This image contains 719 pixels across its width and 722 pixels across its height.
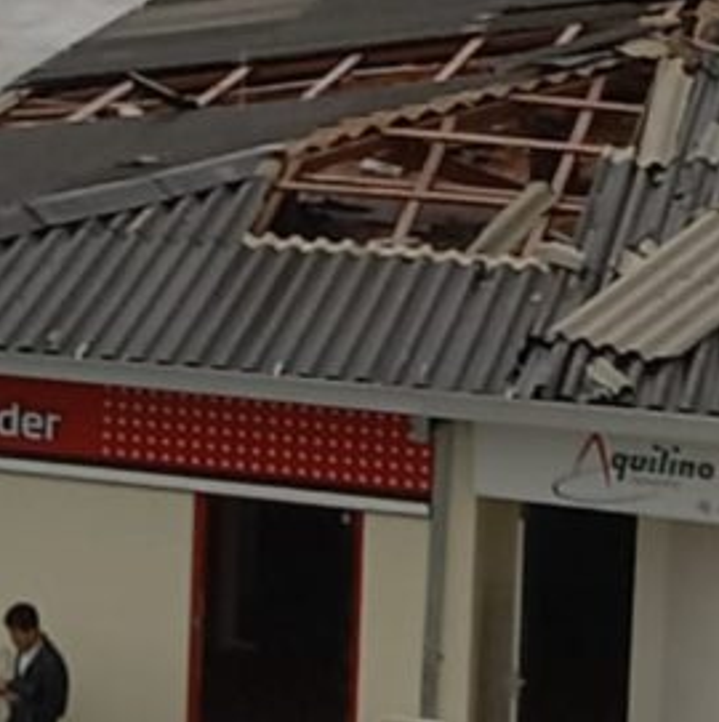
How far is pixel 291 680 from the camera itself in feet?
53.2

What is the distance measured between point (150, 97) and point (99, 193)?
362 cm

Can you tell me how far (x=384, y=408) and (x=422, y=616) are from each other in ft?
3.53

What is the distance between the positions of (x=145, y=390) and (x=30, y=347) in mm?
538

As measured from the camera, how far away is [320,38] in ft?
66.4

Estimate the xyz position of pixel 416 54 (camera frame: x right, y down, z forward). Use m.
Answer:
(0.34, -1.83, 19.45)

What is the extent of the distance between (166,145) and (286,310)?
276 cm

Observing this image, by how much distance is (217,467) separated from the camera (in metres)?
14.5

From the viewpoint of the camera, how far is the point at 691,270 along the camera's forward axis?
1449 centimetres

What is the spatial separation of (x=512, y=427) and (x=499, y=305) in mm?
714

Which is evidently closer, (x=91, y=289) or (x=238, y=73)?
(x=91, y=289)

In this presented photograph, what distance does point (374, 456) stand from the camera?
1426 cm

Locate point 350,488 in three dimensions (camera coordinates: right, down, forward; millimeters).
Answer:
(-41, 558, 14284)

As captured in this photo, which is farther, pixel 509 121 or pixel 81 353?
pixel 509 121

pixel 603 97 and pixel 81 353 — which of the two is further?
pixel 603 97

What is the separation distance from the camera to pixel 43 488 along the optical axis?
583 inches

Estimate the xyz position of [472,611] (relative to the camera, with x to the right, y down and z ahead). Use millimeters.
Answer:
(497, 1099, 14406)

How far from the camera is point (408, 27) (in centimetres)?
2013

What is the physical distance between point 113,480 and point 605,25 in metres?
5.59

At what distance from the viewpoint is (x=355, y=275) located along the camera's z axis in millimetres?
14757

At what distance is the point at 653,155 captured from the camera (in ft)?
51.6
